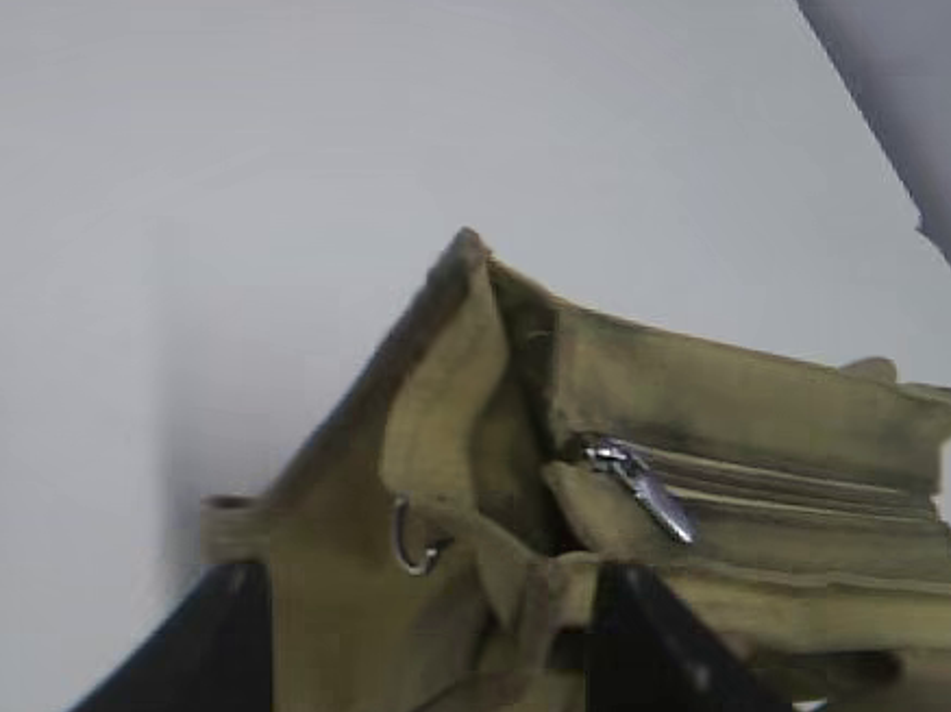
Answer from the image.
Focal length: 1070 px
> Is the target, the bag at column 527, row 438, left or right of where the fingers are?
Easy: right.
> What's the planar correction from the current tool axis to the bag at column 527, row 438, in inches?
Move the gripper 1.1 inches right and 1.9 inches down.
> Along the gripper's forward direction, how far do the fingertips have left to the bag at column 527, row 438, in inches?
6.3 inches along the approach axis.
